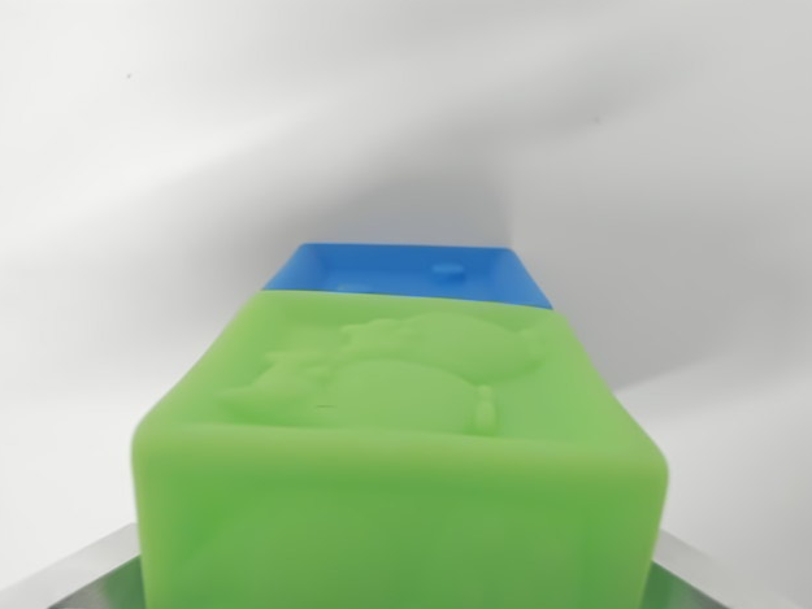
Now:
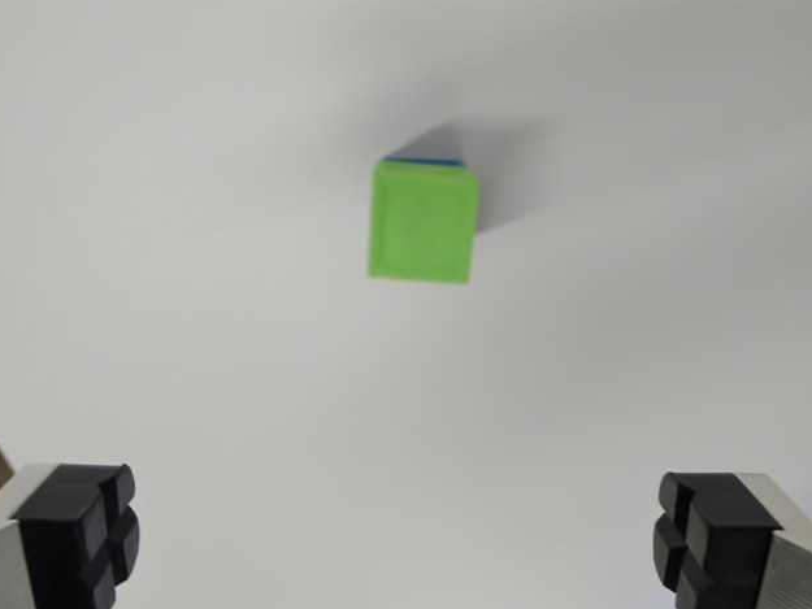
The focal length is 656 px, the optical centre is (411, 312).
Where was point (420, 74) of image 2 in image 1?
[392, 23]
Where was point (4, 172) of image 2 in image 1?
out of view
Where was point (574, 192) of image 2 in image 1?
[790, 326]
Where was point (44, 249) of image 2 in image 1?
out of view
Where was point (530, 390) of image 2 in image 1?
out of view
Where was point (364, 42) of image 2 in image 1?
out of view
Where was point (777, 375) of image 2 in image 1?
out of view
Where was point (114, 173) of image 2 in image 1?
out of view
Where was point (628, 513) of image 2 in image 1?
out of view
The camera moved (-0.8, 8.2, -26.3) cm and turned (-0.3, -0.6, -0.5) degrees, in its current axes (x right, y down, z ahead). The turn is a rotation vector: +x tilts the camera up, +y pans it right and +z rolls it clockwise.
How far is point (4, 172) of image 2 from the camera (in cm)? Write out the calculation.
Same point in image 1: out of view, so can't triangulate
Estimated depth ~ 43.9 cm
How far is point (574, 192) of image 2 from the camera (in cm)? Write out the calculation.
Same point in image 1: (790, 326)
Lens distortion: small
Without the rotation = (790, 326) rotated by (0.3, 0.6, 0.5) degrees = (799, 326)
Parallax in x = 799 - 574 = 225 px
Pixels from centre = 799 - 411 = 388 px
Depth = (focal length * move right - pixels from centre * move ahead) / parallax = (656 * (-0.8) - 388 * (-26.3)) / 225 = (-524.8 - (-10204.4)) / 225 = 9679.6 / 225 = 43.0 cm
